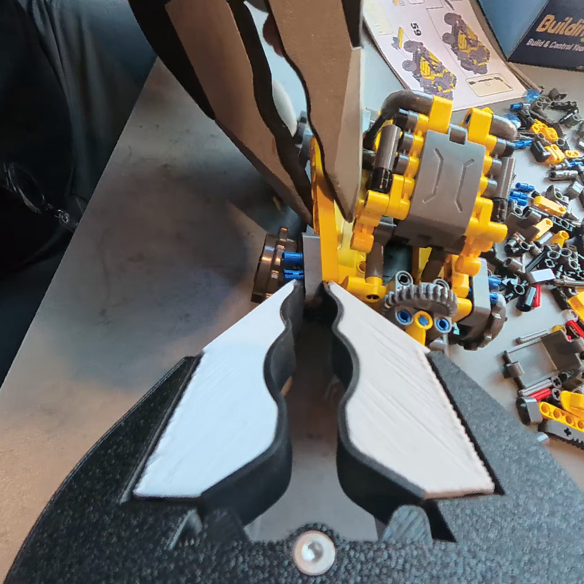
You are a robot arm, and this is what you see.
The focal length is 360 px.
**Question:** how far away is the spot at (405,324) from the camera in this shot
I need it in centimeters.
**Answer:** 13.2cm

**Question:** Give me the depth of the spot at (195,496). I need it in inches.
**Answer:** 2.4in

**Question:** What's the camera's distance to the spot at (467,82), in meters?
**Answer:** 0.318m

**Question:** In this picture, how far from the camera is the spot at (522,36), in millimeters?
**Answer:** 326mm

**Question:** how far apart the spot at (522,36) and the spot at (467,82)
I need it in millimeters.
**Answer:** 69mm

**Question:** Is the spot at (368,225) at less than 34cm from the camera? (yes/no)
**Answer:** Yes

